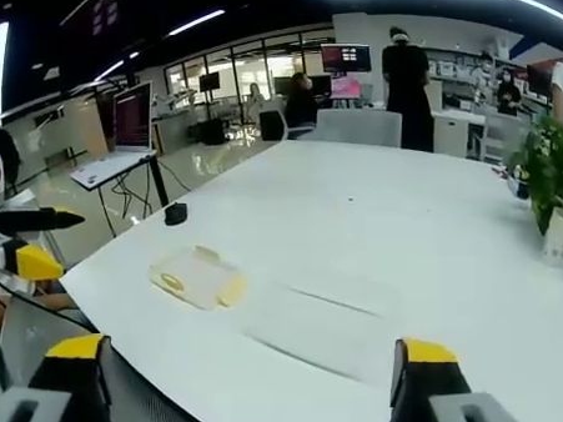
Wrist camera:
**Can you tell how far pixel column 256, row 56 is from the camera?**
about 517 centimetres

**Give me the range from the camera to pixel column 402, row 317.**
about 33 centimetres

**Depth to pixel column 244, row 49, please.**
about 516 centimetres

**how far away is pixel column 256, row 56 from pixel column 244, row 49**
about 37 centimetres

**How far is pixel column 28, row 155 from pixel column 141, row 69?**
about 345 centimetres

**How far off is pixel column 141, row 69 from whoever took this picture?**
about 515 centimetres

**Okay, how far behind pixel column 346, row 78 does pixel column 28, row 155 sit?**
about 71 centimetres

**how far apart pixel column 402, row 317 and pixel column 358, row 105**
about 312 centimetres

